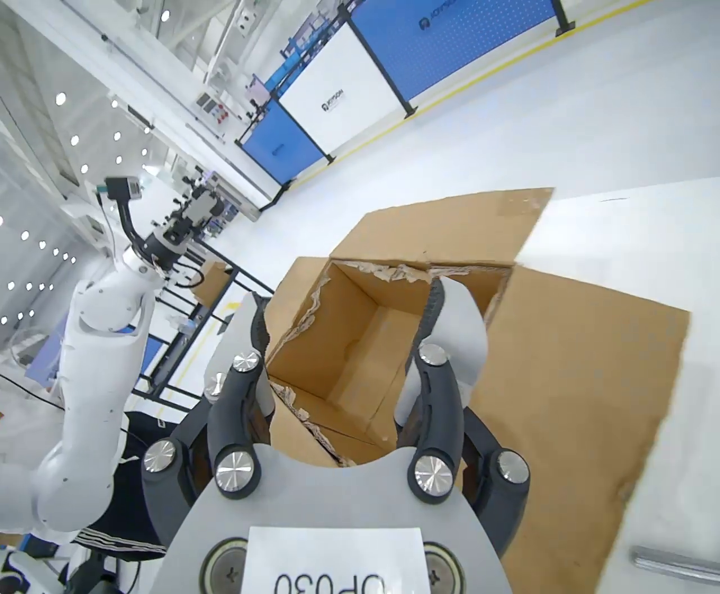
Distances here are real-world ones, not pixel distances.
The segment joining the spot at pixel x=368, y=159 and the spot at pixel x=583, y=427 has a length of 126.1 inches.
Along the camera's viewing axis, the box at pixel x=562, y=365 is 7.3 inches out.
Along the camera's viewing axis, the spot at pixel x=583, y=427 is 6.5 inches out.
Comparing how far the spot at pixel x=127, y=185 and the spot at pixel x=368, y=159 are from the camera, the nearer is the spot at pixel x=127, y=185.
